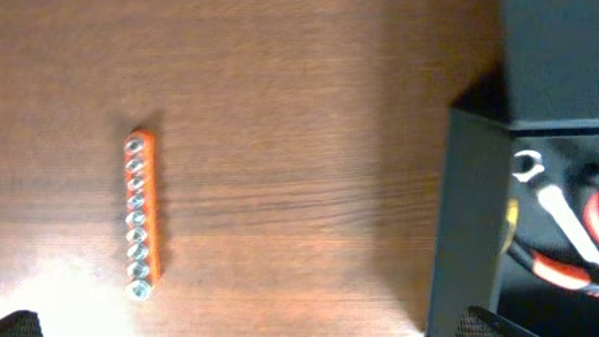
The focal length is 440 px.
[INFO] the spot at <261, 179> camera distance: 11.9 inches
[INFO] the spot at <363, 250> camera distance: 12.7 inches
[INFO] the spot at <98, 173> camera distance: 11.7 inches
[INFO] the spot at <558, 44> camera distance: 8.7 inches
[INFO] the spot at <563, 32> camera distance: 8.8 inches
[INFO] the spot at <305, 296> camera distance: 13.1 inches
